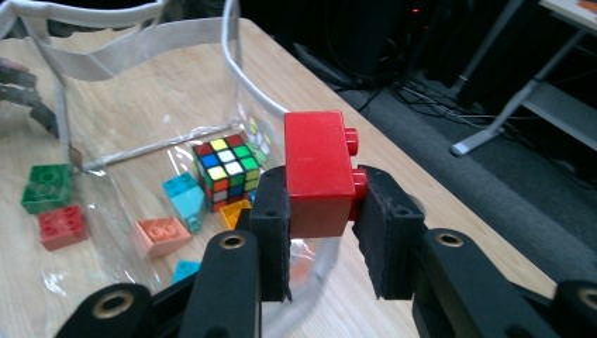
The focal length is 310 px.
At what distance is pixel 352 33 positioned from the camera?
67.39 inches

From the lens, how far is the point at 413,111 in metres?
1.867

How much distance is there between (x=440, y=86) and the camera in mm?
2160

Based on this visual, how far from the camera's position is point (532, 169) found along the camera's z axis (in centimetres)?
173.5

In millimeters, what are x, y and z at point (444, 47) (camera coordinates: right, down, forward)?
(991, -828, 2068)

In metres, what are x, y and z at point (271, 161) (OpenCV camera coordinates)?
(-0.029, -0.009, 0.333)

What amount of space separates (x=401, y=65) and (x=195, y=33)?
185.9 cm

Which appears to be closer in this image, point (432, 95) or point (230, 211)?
point (230, 211)

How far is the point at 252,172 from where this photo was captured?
33.2 centimetres

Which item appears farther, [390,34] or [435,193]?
[390,34]

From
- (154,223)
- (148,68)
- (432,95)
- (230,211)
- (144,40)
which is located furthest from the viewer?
(432,95)

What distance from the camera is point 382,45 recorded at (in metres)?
1.677

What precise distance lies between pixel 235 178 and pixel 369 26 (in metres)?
1.601

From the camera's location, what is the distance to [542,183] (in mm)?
1669

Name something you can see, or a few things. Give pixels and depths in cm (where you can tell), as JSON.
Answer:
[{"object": "clear pouch", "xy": [233, 48]}, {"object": "colour cube", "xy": [227, 166], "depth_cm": 32.1}, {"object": "small red brick", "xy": [62, 227], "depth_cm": 28.1}, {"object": "green brick", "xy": [47, 186], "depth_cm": 30.2}]

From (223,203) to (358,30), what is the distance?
1.621 metres

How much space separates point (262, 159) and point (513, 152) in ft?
6.472

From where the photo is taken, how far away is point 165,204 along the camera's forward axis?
0.340 metres
